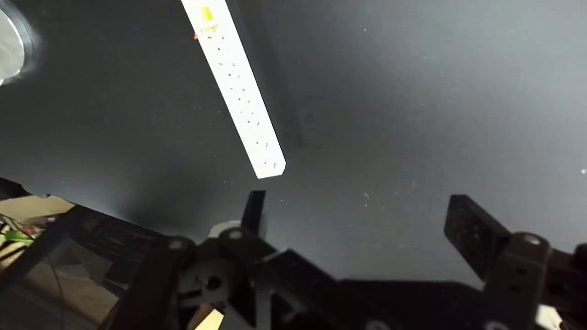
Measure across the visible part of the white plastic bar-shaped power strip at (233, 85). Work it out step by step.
True span ≈ 6.1 cm
Endpoints: (220, 91), (254, 77)
Span in the image = √((254 - 220)² + (91 - 77)²) = 37 px
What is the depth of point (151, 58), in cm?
57.5
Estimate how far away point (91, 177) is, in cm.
74.2
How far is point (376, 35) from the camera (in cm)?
50.4
